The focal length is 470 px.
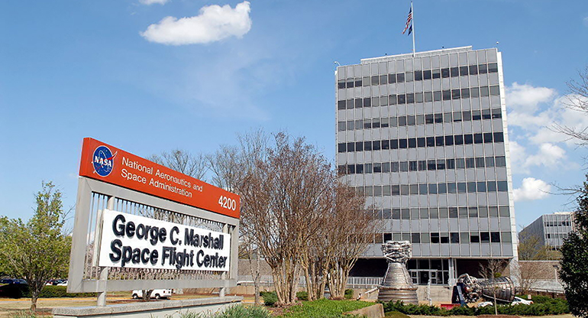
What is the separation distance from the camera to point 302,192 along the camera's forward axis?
2277 centimetres

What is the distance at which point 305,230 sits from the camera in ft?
74.7

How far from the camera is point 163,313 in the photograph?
35.7 feet

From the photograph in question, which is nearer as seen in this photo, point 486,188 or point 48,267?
point 48,267

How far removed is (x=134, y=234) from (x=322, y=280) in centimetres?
1905

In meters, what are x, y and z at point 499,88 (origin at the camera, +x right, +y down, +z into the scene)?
(25.90, -8.92, 58.75)

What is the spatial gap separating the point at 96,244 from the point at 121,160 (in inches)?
74.3

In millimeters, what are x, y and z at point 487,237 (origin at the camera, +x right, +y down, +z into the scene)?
(23092, 9337, 55469)

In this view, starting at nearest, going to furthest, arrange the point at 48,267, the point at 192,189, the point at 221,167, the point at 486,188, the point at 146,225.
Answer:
the point at 146,225 < the point at 192,189 < the point at 48,267 < the point at 221,167 < the point at 486,188

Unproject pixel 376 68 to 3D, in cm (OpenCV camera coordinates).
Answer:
(1155, -1273, 6544)

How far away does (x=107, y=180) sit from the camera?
979cm

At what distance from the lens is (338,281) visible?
109ft

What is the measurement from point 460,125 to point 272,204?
43.9 meters

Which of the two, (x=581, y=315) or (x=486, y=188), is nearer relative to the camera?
(x=581, y=315)

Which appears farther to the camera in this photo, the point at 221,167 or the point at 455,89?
the point at 455,89

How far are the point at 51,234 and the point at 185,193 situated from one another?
13.6 meters

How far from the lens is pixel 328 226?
2816 centimetres

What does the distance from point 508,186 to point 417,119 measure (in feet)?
45.8

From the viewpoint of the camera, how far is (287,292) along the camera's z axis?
22125 mm

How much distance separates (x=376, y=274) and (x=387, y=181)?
39.6 ft

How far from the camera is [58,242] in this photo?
22047 mm

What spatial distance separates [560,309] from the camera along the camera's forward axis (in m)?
27.7

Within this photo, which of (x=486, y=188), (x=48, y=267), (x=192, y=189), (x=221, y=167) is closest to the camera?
(x=192, y=189)
